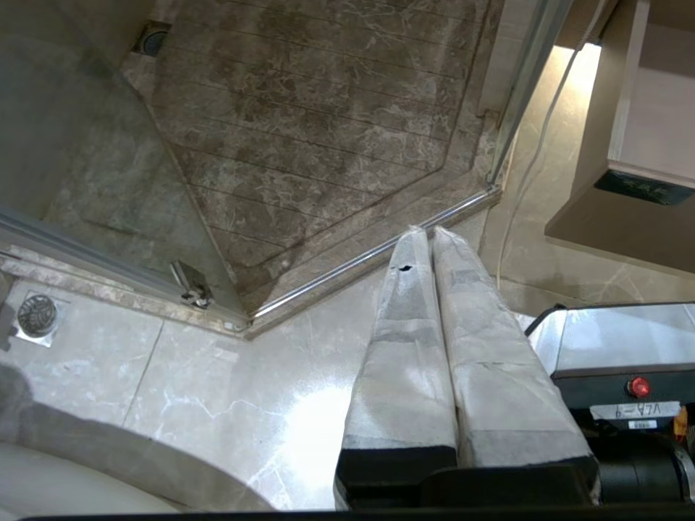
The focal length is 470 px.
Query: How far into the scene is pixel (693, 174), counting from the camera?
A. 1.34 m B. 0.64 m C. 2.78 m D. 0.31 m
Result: B.
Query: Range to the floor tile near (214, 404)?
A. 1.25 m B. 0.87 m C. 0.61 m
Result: B.
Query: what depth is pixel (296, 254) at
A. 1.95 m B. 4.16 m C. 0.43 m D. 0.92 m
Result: D.
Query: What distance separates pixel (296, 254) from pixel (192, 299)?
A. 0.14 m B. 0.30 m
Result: B.
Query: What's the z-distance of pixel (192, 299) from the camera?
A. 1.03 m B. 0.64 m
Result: B.
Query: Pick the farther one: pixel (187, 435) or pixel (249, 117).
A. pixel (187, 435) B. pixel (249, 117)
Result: B.
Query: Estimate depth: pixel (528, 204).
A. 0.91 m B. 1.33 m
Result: A.
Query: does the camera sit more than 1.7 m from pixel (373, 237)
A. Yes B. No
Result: B.
